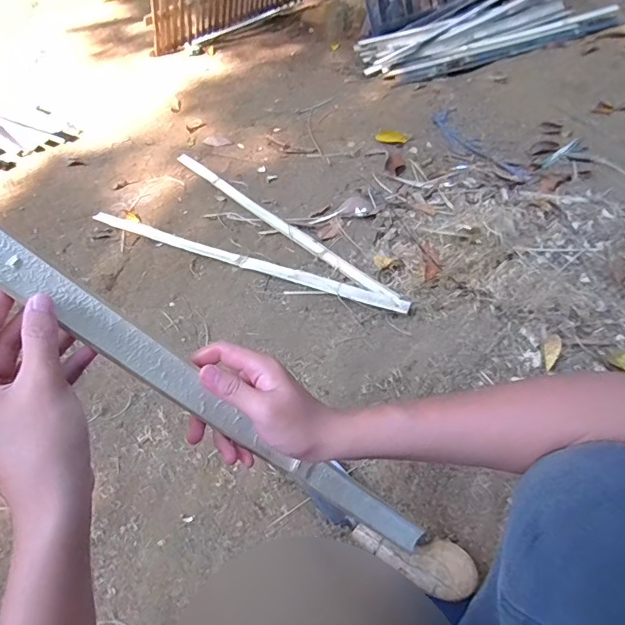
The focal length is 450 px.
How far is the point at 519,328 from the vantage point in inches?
37.36

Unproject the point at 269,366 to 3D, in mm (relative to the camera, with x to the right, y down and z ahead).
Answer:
(-37, 45, 371)

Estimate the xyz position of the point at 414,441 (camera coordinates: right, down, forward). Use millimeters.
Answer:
(80, 104, 376)

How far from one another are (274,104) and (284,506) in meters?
1.526

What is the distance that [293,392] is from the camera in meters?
0.365

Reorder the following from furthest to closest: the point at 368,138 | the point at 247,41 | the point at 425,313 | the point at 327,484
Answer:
1. the point at 247,41
2. the point at 368,138
3. the point at 425,313
4. the point at 327,484

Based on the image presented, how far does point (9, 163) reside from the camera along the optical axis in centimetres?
146.3

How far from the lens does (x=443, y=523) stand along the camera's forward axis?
725mm

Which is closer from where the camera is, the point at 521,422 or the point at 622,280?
the point at 521,422

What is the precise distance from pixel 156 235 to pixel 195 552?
792 mm

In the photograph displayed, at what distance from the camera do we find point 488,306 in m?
0.964

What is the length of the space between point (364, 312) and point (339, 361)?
133mm

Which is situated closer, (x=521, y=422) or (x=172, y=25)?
(x=521, y=422)

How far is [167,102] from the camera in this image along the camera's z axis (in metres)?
1.811

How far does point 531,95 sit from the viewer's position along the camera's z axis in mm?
1700

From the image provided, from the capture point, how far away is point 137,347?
0.332 metres

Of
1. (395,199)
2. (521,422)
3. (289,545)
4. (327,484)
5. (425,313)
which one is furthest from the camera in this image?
(395,199)

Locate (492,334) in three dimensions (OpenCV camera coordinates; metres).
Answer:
(0.355, 0.044, 0.941)

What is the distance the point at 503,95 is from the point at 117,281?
152.9 cm

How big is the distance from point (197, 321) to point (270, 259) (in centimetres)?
25.6

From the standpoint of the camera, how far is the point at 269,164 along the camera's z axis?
142.9cm

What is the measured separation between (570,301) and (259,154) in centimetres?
99.2

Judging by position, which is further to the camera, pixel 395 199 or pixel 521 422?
pixel 395 199
